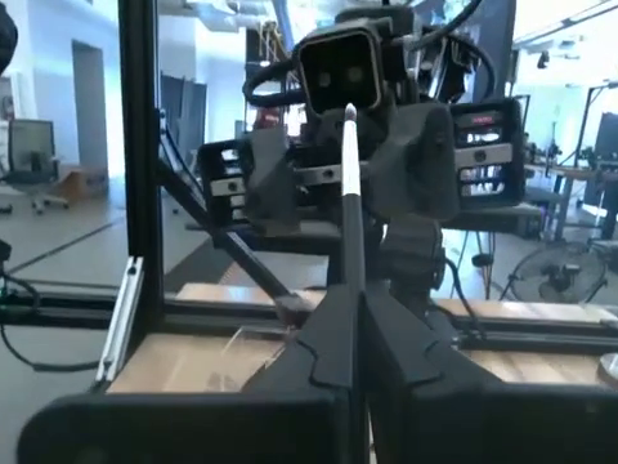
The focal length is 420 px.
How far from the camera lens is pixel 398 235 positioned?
0.544m

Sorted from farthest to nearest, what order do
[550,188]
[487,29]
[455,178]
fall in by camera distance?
[550,188] > [487,29] > [455,178]

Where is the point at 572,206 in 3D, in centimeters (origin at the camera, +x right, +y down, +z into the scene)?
(265.2, -25.2, 415.0)

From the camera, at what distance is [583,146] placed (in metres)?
4.383

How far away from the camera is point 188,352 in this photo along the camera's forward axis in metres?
0.528

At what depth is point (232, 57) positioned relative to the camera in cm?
456.6

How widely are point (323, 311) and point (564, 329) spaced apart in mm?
671

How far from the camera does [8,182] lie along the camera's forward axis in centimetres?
378.3

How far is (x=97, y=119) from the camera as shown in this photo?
458.6 centimetres

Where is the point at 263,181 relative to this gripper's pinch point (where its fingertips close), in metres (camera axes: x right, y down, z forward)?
(-0.034, -0.044, 0.097)

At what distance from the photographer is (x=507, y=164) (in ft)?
0.680

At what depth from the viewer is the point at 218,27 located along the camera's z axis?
14.876ft

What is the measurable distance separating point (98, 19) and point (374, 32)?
544.4 centimetres

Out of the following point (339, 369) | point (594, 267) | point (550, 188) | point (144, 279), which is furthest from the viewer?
point (550, 188)

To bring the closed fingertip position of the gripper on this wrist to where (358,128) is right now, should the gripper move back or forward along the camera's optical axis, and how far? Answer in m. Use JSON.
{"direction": "forward", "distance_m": 0.123}

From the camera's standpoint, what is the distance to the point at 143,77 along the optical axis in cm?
48.5

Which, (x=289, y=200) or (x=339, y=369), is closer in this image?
(x=339, y=369)

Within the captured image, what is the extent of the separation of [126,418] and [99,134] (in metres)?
5.250

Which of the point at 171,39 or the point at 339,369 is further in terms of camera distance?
the point at 171,39

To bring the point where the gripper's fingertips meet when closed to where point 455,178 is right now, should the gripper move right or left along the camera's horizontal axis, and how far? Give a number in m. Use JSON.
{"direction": "right", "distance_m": 0.061}

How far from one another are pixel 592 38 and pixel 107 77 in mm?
5288

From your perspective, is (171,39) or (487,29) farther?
(171,39)

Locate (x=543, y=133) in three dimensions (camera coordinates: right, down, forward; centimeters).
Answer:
(262.2, -109.8, 460.8)

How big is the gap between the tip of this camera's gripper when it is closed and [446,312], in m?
0.556

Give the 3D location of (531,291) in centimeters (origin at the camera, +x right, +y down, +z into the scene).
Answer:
(135.3, 36.5, 251.4)

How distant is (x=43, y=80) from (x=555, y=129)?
17.581ft

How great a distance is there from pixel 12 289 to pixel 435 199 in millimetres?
622
